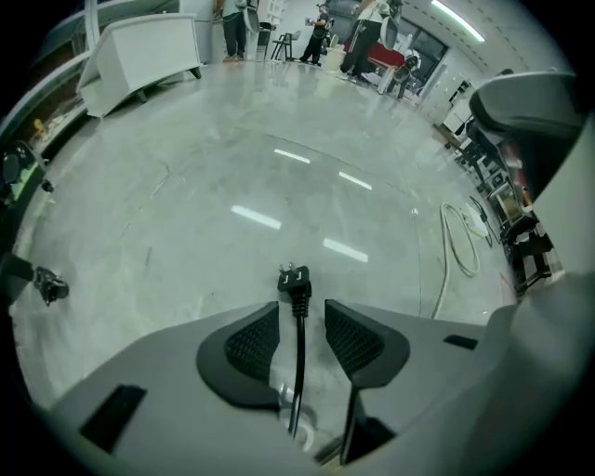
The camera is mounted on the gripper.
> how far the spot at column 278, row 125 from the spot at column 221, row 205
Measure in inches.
9.1 inches.
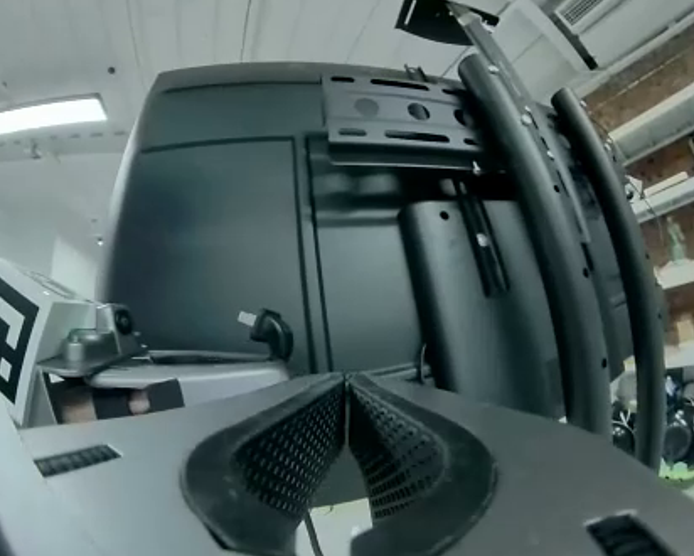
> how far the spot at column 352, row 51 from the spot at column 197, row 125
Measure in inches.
66.4 inches.
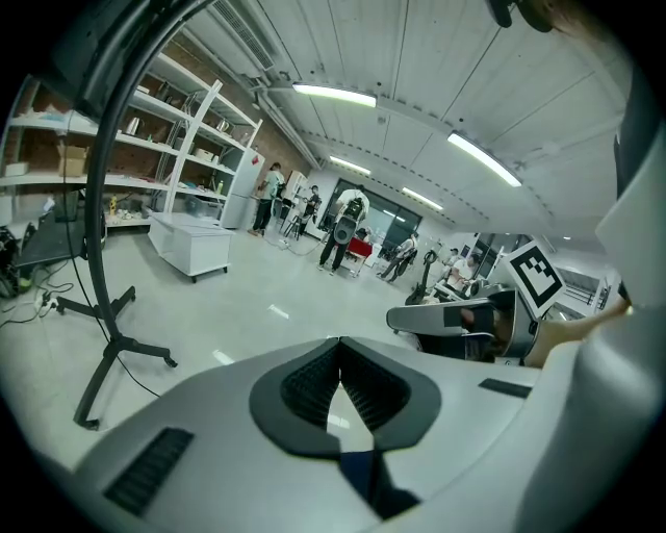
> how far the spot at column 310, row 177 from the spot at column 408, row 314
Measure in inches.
234.6 inches.
